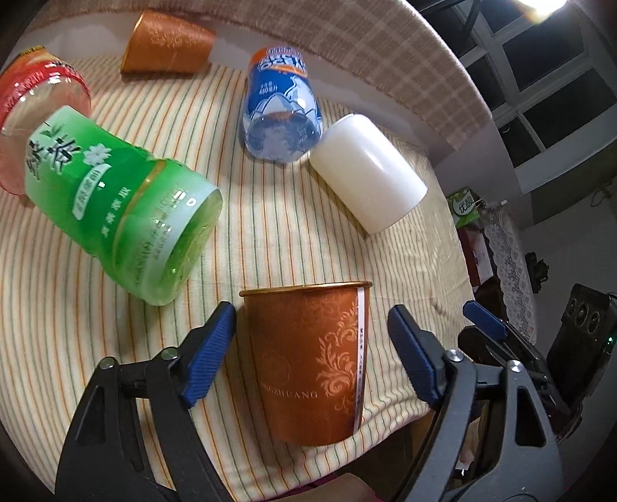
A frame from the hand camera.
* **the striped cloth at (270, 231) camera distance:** 17.3 cm.
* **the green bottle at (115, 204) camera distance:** 6.4 cm.
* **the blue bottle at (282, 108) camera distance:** 14.4 cm.
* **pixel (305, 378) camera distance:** 9.2 cm.
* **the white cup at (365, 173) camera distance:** 18.1 cm.
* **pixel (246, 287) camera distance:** 14.8 cm.
